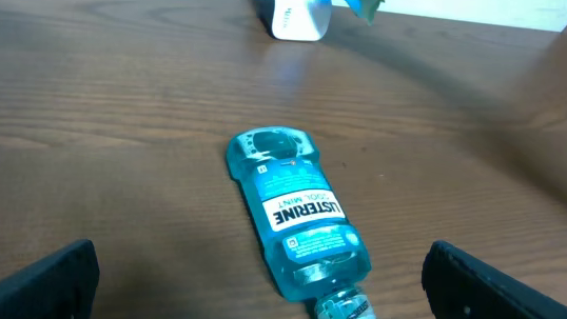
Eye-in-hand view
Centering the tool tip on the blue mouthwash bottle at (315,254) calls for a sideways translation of 4cm right.
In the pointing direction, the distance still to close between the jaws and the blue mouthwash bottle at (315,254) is 9cm.
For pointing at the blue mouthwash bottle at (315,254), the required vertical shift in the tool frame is down.
